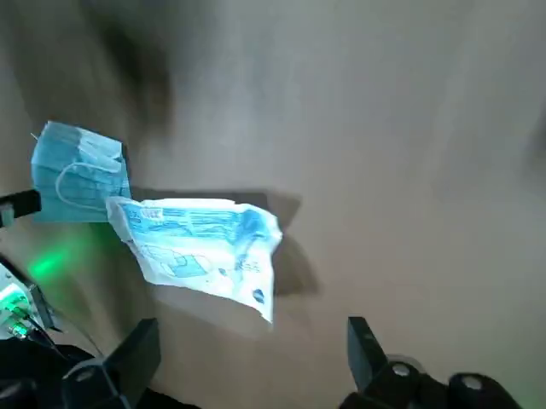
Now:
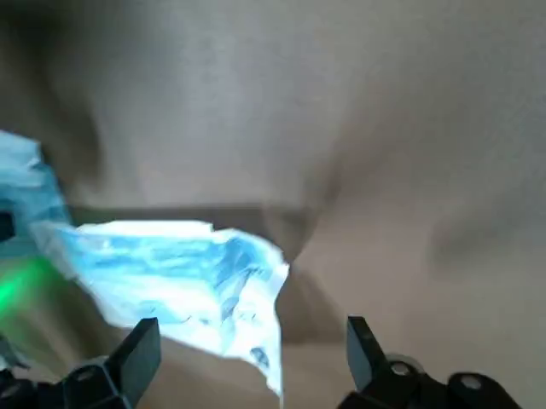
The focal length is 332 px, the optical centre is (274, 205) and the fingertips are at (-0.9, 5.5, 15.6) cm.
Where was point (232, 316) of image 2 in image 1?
[241, 267]
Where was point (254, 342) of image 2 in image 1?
[256, 285]
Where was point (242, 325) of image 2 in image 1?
[248, 273]
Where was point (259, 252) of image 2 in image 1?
[264, 220]
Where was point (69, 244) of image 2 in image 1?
[131, 213]
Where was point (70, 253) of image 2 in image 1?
[130, 220]
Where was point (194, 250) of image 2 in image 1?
[220, 217]
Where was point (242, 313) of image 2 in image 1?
[248, 265]
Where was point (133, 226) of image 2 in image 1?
[180, 200]
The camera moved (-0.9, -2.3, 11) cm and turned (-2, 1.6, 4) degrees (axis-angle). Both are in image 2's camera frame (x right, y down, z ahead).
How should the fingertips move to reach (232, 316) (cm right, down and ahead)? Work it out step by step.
Match in image 1: (241, 267)
Lens distortion: small
Without the rotation = (241, 267) rotated by (2, -1.6, -4) degrees = (236, 258)
Shift in y = 258 - 316 = -58 px
Pixels from centre = 258 - 205 = 53 px
Depth = (focal length * move down - pixels from centre * move ahead) / shift = (332 * (-2.3) - 53 * 11) / (-58) = (-763.6 - 583) / (-58) = -1346.6 / (-58) = 23.2 cm
Right of the camera = (x - centre x) * depth / focal length = (232 - 274) * 23.2 / 332 = -2.9 cm
Down from the camera = (y - centre y) * depth / focal length = (316 - 205) * 23.2 / 332 = 7.8 cm
From the fingertips = (right, down, depth) - fingertips = (-2.9, 7.8, 23.2) - (-0.9, 5.5, 15.6) = (-2.0, 2.3, 7.6) cm
Would closing now pinch that exact spot? no
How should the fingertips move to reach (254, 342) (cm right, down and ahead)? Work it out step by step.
Match in image 1: (256, 285)
Lens distortion: small
Without the rotation = (256, 285) rotated by (2, -1.6, -4) degrees = (252, 274)
Shift in y = 274 - 342 = -68 px
Pixels from centre = 274 - 205 = 69 px
Depth = (focal length * move down - pixels from centre * move ahead) / shift = (332 * (-2.3) - 69 * 11) / (-68) = (-763.6 - 759) / (-68) = -1522.6 / (-68) = 22.4 cm
Right of the camera = (x - centre x) * depth / focal length = (254 - 274) * 22.4 / 332 = -1.3 cm
Down from the camera = (y - centre y) * depth / focal length = (342 - 205) * 22.4 / 332 = 9.2 cm
From the fingertips = (right, down, depth) - fingertips = (-1.3, 9.2, 22.4) - (-0.9, 5.5, 15.6) = (-0.4, 3.7, 6.8) cm
Would closing now pinch that exact spot? no
